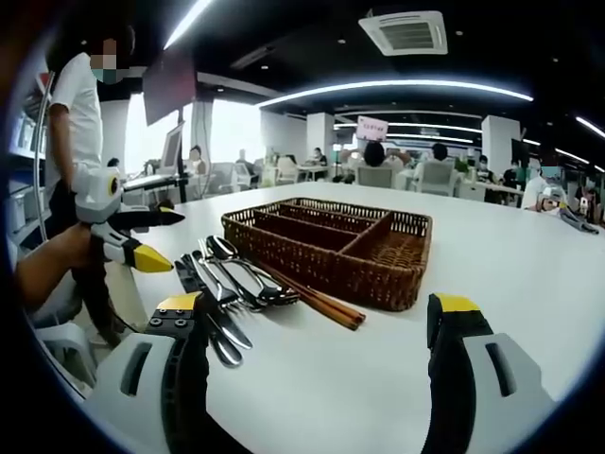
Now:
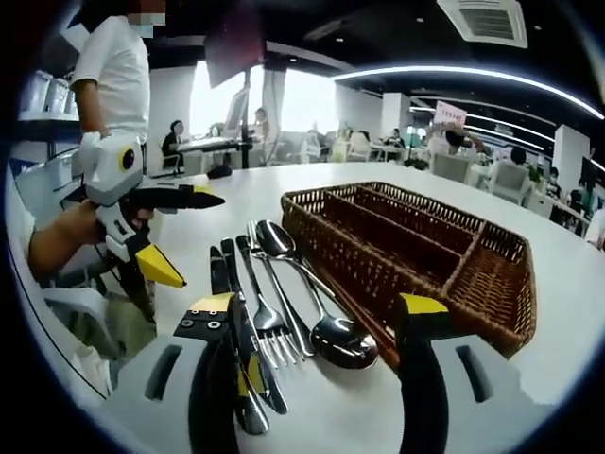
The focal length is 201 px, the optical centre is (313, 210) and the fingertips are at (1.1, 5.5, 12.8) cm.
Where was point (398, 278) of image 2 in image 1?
[315, 254]
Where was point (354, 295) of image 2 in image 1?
[285, 273]
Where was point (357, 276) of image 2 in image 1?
[284, 261]
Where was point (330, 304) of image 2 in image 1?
[268, 281]
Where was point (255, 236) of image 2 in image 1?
[206, 249]
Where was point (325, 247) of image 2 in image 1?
[259, 248]
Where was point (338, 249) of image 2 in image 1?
[270, 245]
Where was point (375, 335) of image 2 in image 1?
[302, 292]
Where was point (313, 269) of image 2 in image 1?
[253, 263]
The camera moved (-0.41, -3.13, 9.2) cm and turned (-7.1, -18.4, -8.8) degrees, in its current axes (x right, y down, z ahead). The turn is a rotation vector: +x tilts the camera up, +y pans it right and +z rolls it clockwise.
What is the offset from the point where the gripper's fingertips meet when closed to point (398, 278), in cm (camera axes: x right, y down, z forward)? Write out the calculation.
Match in image 1: (315, 254)
Lens distortion: too large to triangulate
Depth by eye ≈ 14.5 cm
Right of the camera ≈ 6.9 cm
Down from the camera ≈ 5.5 cm
Offset = (right, down, depth) − fingertips = (6.9, 5.5, 14.5) − (1.1, 5.5, 12.8) = (5.8, 0.0, 1.7) cm
Is that point where the fingertips would close? no
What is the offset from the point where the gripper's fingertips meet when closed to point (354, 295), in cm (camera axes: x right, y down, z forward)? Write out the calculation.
Match in image 1: (285, 273)
Lens distortion: too large to triangulate
Depth by eye ≈ 18.0 cm
Right of the camera ≈ 4.1 cm
Down from the camera ≈ 8.3 cm
Offset = (right, down, depth) − fingertips = (4.1, 8.3, 18.0) − (1.1, 5.5, 12.8) = (3.0, 2.8, 5.2) cm
Is that point where the fingertips would close? no
